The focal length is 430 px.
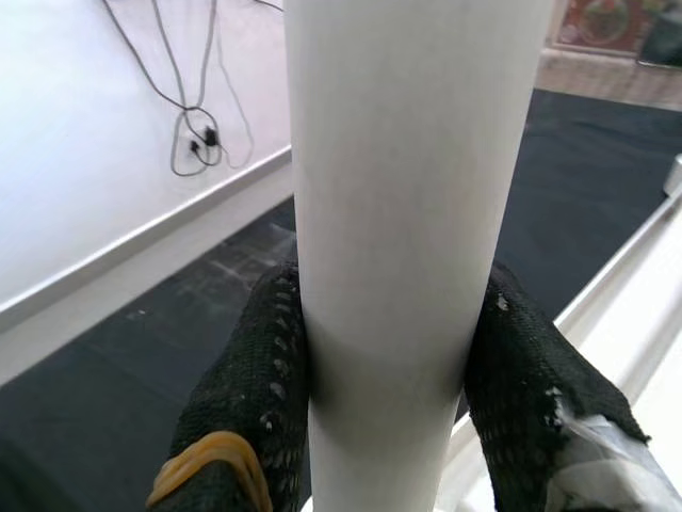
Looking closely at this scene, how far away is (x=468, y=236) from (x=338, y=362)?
30 mm

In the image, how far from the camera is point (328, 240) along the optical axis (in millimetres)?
64

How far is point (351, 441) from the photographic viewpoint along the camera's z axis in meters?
0.085

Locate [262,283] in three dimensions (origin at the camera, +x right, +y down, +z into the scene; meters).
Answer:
(-0.016, 0.006, 0.083)

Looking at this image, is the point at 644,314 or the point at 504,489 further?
the point at 644,314

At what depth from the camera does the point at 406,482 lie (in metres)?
0.092

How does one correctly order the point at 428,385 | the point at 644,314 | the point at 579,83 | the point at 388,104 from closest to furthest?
the point at 388,104, the point at 428,385, the point at 644,314, the point at 579,83

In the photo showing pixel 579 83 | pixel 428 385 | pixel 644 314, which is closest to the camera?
pixel 428 385

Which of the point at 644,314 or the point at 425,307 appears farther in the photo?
the point at 644,314

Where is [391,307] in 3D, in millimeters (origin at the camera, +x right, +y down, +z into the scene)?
(7, 8, 65)

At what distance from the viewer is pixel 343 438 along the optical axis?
8.6 centimetres

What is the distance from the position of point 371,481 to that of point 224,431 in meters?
0.048

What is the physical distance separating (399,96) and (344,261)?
0.079ft

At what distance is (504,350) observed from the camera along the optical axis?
2.72 inches

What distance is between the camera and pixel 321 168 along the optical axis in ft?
0.200

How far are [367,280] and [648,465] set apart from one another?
1.66 inches

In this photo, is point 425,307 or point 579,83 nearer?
point 425,307

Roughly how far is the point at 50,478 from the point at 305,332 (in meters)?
0.233

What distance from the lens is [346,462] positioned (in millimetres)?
90

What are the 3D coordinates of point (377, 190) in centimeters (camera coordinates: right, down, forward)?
(0.4, -0.8, 5.8)

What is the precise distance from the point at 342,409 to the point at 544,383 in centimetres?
3.6

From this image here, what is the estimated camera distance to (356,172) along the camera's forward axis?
5.8 cm

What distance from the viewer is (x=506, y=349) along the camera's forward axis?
0.225 ft
